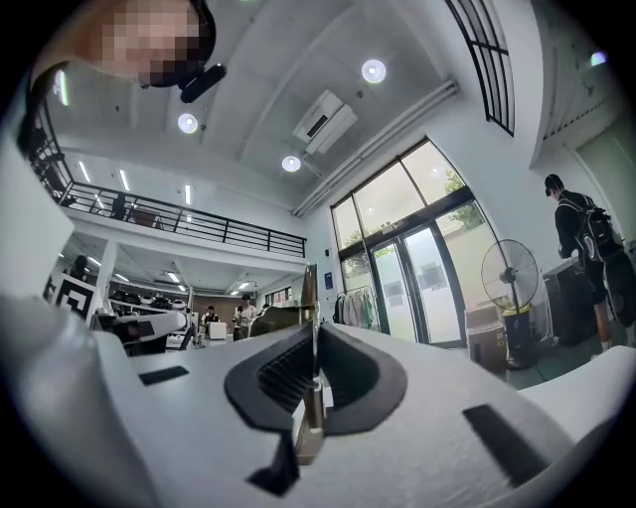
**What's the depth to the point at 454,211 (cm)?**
219.4 cm

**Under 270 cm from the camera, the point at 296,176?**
Nope

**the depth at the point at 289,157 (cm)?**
371.9 cm

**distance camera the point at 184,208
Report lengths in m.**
3.028 m

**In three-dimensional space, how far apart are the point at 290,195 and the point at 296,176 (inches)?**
32.3 in

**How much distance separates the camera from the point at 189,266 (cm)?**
373.5 cm

